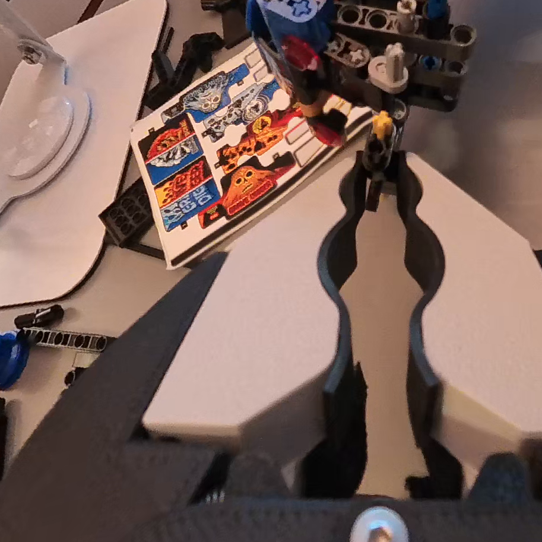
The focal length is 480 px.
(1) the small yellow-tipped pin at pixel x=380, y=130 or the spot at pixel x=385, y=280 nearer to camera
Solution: The small yellow-tipped pin at pixel x=380, y=130
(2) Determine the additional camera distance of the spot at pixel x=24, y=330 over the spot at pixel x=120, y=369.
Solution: Around 213 millimeters
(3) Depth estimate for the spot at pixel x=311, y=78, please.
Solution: Around 128 millimeters
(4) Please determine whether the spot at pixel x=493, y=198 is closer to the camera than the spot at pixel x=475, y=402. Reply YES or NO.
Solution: NO
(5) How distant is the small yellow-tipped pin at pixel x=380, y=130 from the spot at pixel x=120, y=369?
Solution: Around 79 millimeters
